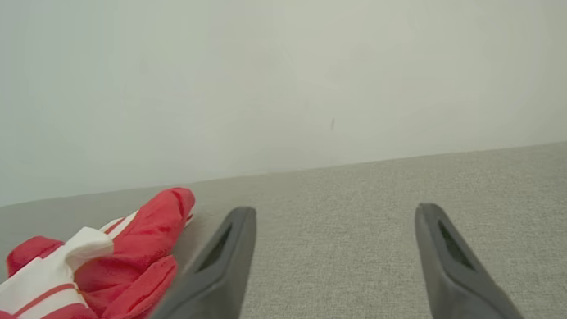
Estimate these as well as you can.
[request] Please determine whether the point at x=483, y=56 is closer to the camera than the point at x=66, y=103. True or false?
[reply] True
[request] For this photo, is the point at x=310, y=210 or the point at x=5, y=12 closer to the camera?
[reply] The point at x=310, y=210
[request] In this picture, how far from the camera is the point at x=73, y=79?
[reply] 73.1 cm
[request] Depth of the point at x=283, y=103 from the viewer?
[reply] 63.6 cm
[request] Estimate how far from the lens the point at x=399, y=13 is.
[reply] 54.3 cm
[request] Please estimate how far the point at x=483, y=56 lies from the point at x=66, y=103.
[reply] 67.0 cm
